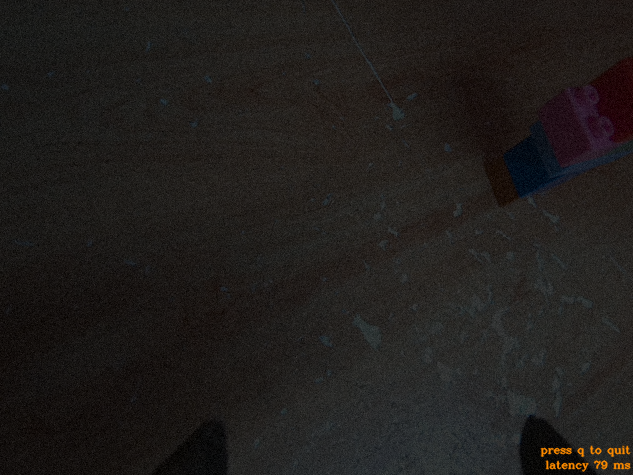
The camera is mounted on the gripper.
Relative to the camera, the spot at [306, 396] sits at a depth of 19 cm.
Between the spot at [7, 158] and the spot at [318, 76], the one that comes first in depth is the spot at [7, 158].
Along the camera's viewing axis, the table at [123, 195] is 19 cm out.
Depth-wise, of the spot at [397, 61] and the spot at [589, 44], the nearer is the spot at [397, 61].
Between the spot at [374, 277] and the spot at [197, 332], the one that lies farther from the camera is the spot at [374, 277].
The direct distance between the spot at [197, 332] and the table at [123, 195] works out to 7 cm.
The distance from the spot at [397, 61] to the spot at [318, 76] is 7 cm.
